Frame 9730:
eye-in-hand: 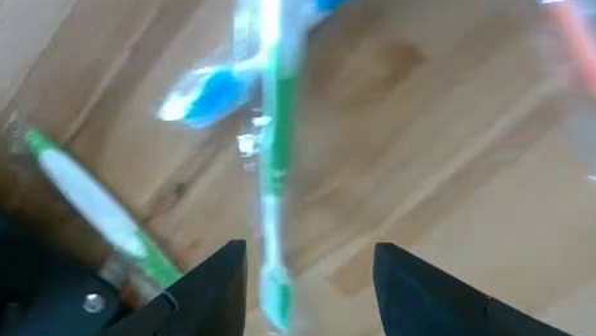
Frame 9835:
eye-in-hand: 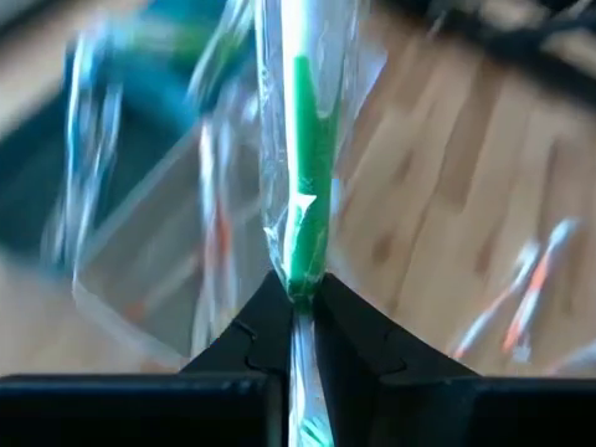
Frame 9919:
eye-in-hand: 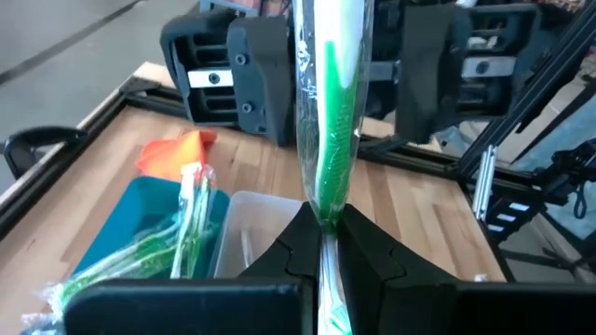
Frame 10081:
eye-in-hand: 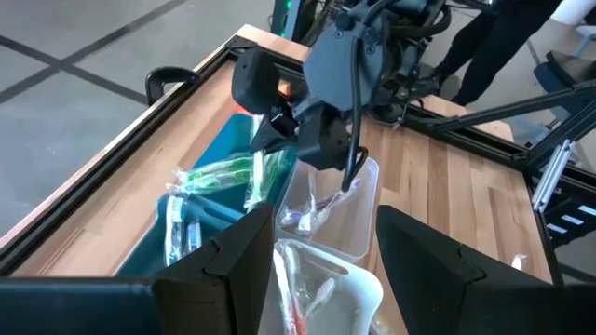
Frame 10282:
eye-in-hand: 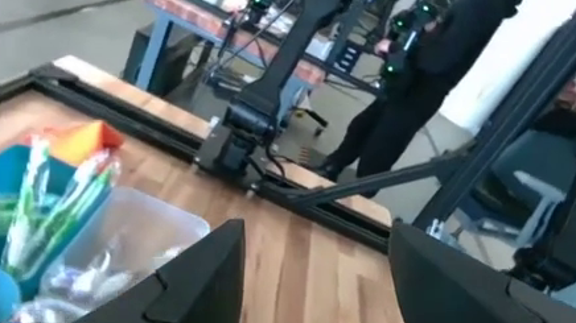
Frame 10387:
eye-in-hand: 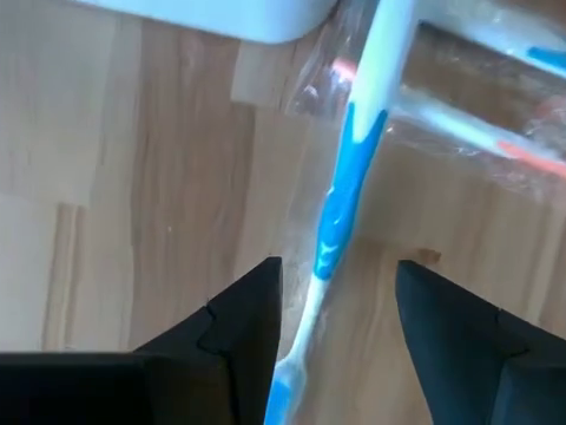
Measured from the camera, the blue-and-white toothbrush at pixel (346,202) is 13 centimetres away.
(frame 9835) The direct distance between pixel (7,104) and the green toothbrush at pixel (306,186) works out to 43 centimetres.
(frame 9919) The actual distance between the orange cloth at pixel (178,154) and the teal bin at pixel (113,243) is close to 15 centimetres.
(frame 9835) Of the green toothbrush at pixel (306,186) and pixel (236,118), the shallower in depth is the green toothbrush at pixel (306,186).
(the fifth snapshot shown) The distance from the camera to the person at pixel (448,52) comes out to 174 centimetres.
